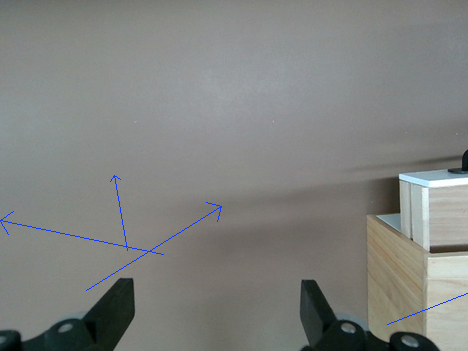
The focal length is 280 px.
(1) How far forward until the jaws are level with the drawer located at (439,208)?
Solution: about 225 millimeters
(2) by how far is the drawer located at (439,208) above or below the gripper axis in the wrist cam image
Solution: up: 1 millimeter
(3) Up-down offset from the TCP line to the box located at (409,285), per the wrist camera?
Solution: down: 118 millimeters
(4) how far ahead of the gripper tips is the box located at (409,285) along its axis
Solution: about 243 millimeters
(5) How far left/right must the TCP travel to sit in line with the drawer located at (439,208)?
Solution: right: 291 millimeters
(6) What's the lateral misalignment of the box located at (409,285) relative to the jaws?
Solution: right: 267 millimeters
